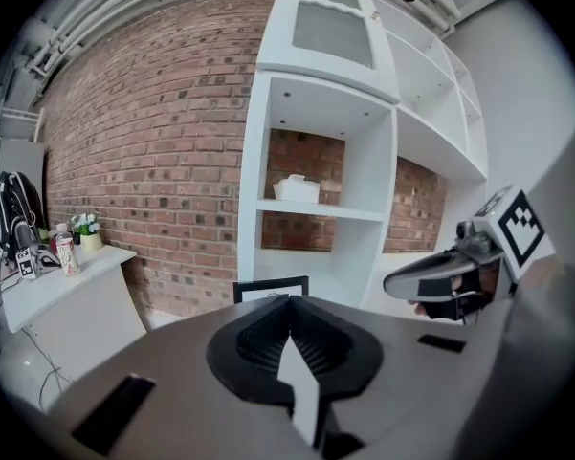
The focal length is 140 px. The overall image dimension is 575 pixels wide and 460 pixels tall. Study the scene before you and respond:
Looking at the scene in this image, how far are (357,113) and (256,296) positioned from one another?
0.458 m

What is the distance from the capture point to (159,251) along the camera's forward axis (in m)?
0.534

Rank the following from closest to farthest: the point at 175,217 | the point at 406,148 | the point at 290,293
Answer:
1. the point at 290,293
2. the point at 406,148
3. the point at 175,217

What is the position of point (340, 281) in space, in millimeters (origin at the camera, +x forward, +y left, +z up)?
(439, -169, -168)

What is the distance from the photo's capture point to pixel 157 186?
0.468 m

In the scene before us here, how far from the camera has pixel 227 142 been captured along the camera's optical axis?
0.468 m

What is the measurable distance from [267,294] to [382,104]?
456 mm

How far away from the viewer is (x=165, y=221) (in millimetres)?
507

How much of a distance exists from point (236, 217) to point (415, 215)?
0.923 meters

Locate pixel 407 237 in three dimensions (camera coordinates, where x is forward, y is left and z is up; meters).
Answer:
(0.675, -0.670, -0.049)

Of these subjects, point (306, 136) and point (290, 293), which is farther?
point (306, 136)

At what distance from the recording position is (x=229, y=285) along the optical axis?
0.612 meters

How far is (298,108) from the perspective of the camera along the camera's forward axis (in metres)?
0.281

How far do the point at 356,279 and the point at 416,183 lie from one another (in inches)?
27.35

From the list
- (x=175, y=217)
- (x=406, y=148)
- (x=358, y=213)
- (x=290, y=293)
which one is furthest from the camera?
(x=175, y=217)

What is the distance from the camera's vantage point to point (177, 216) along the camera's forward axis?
511 mm

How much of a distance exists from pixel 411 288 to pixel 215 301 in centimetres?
75.5

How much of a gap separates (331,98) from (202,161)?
48.7 centimetres

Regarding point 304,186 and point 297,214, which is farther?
point 297,214

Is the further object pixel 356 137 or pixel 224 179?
pixel 224 179

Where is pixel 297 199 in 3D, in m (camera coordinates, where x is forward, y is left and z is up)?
(0.354, -0.024, 0.077)

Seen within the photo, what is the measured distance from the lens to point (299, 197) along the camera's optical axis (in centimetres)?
35.5

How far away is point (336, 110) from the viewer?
0.267m
